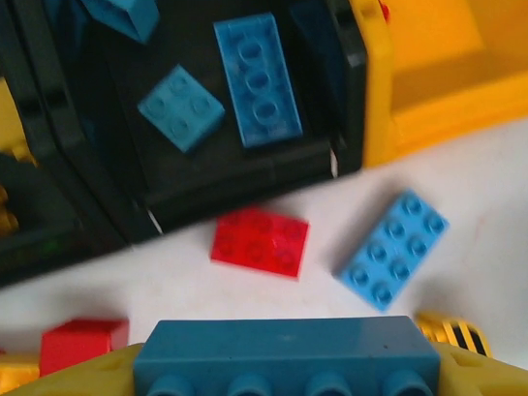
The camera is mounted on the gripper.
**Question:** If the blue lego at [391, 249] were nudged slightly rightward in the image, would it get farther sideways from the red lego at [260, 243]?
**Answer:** yes

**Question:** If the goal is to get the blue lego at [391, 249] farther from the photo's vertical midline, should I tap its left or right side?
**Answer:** left

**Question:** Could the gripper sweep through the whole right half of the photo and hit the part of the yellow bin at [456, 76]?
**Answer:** yes

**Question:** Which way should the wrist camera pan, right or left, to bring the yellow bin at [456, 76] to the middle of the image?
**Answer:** right

